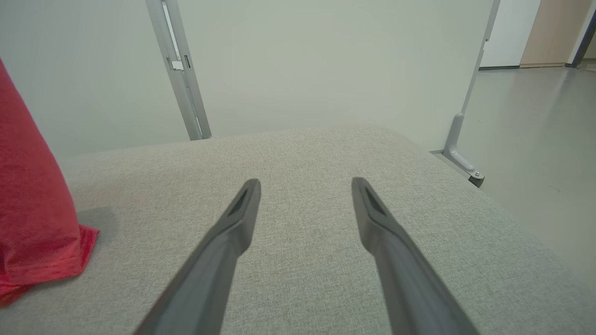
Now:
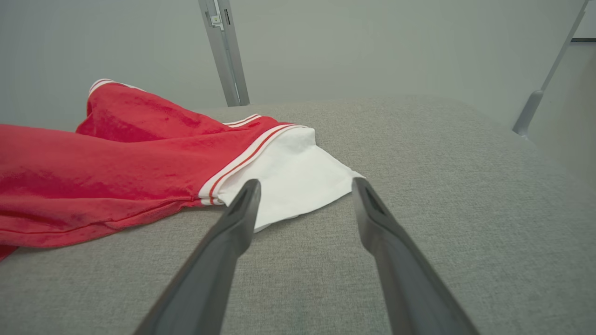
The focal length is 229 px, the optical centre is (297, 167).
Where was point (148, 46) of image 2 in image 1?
[111, 86]
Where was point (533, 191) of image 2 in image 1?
[425, 192]
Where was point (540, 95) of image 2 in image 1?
[461, 117]
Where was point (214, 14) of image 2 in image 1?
[175, 58]
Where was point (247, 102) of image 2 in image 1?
[209, 135]
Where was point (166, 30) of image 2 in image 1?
[128, 72]
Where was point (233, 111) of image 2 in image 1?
[194, 144]
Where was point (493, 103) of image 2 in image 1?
[424, 125]
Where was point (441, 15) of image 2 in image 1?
[371, 57]
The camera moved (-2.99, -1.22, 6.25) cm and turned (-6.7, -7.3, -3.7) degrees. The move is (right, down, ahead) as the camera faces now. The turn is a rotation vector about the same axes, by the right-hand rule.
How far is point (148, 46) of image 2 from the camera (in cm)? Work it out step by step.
Same point in image 1: (111, 86)
Lens distortion: too large to triangulate
Depth by eye ≈ 62.4 cm
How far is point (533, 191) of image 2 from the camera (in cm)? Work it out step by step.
Same point in image 1: (425, 192)
Lens distortion: too large to triangulate
Depth by eye ≈ 21.7 cm
